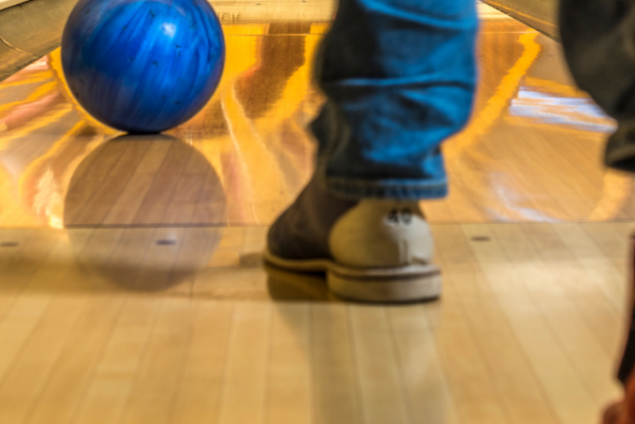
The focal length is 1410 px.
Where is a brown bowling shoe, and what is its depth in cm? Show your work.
Location: (357, 245)
Edges: (273, 224), (440, 270)
Apparent size = √((440 - 273)² + (270 - 224)²) = 173 px
Real size ≈ 17.8 cm
Depth = focal length · real size / apparent size = 1410 · 17.8 / 173 = 145.1 cm
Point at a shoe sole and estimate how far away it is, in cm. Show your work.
Location: (370, 279)
Edges: (264, 260), (440, 289)
Apparent size = √((440 - 264)² + (289 - 260)²) = 178 px
Real size ≈ 18.1 cm
Depth = focal length · real size / apparent size = 1410 · 18.1 / 178 = 143.4 cm
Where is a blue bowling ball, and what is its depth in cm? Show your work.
Location: (144, 51)
Edges: (63, 68), (222, 34)
Apparent size = √((222 - 63)² + (68 - 34)²) = 163 px
Real size ≈ 24.9 cm
Depth = focal length · real size / apparent size = 1410 · 24.9 / 163 = 215.4 cm
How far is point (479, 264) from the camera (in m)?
1.527
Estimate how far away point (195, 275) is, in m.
1.507
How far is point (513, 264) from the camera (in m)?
1.521
